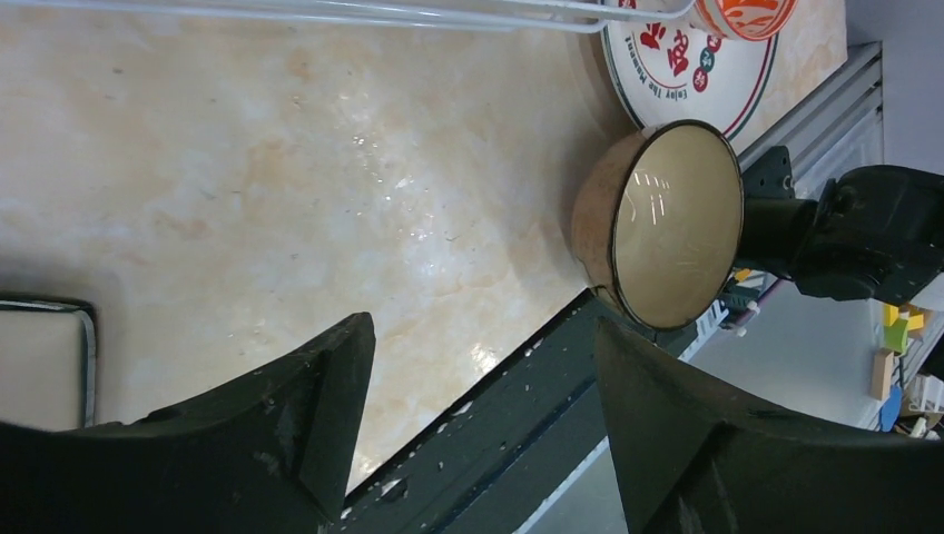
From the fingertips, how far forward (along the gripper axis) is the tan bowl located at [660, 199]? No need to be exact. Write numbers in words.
One hundred sixty-two millimetres.
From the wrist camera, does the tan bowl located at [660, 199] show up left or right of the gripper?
Right.
